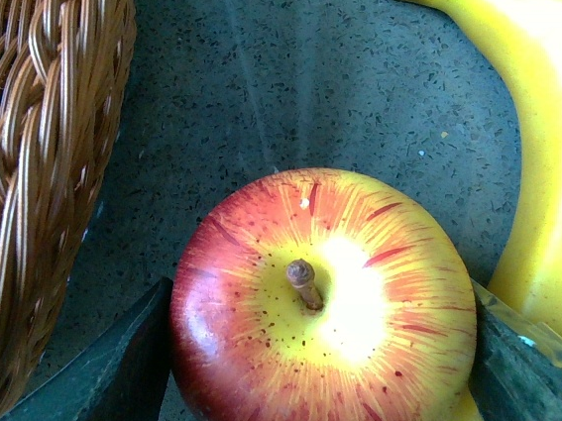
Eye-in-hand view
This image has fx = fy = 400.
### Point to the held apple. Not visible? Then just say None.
(x=325, y=291)

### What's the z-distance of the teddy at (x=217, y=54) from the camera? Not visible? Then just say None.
None

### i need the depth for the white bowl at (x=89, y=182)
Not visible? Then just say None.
None

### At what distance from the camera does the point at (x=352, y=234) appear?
8.2 centimeters

